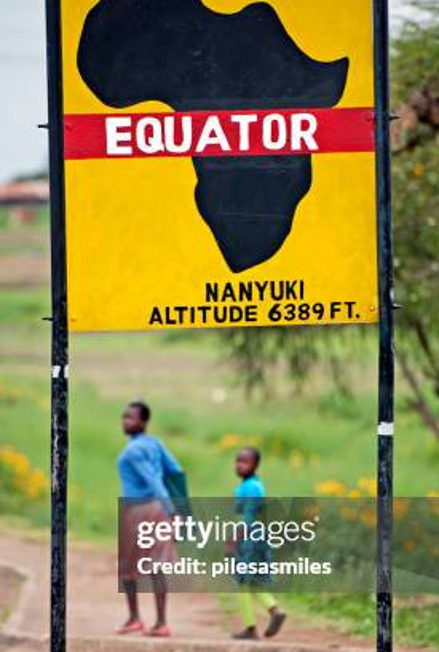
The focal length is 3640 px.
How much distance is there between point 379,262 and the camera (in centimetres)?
1589

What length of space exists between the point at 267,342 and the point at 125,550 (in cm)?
783

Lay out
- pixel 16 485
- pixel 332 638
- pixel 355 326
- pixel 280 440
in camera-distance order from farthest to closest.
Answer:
pixel 280 440
pixel 16 485
pixel 355 326
pixel 332 638

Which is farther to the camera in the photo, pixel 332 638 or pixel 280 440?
pixel 280 440

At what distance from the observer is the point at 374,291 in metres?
16.0

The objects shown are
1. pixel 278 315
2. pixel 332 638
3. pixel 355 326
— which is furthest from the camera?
pixel 355 326

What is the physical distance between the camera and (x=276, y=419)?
7195 cm

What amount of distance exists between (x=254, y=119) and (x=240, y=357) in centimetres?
2214

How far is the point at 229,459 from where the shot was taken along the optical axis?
59647mm

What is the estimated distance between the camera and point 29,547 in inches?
1649

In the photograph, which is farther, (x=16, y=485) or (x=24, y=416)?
(x=24, y=416)

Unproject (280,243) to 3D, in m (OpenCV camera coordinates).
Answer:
(0.27, -0.36, 15.97)

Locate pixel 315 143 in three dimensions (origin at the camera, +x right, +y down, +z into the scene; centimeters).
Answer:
(42, -80, 1599)

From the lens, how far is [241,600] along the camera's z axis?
27437 millimetres

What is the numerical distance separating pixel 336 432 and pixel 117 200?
5051 centimetres

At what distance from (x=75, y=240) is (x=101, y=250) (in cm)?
12

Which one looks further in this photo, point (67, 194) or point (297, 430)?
point (297, 430)

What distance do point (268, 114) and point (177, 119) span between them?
40 centimetres

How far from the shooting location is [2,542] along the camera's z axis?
140ft

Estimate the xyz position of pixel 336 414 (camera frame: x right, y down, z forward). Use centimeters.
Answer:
(225, 171, 7030)

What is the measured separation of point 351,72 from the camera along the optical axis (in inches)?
630

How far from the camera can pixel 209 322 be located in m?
15.9

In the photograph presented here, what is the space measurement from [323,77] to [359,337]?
2190 centimetres
